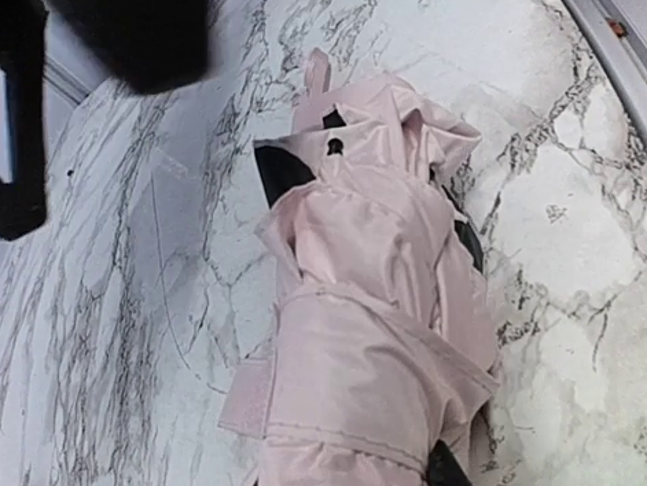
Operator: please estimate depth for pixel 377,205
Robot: 4 inches
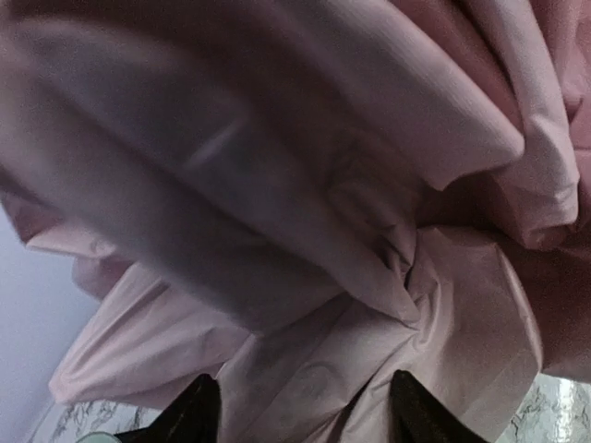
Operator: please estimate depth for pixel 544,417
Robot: 6 inches
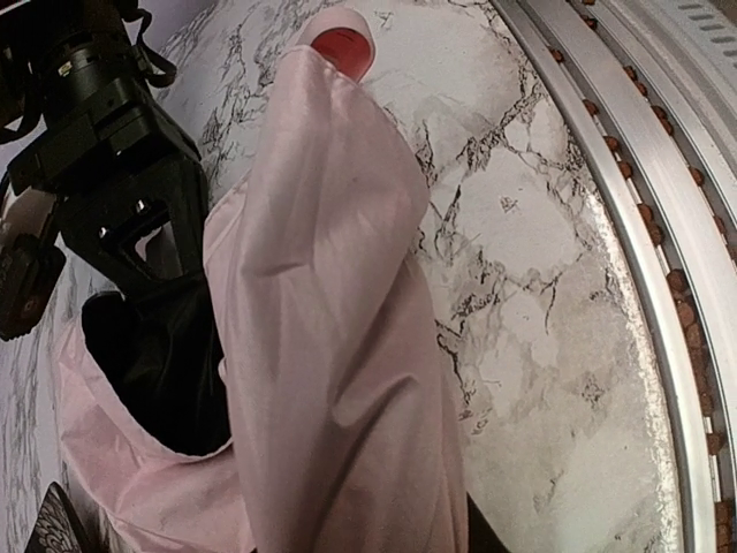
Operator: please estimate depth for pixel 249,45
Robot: 11 inches
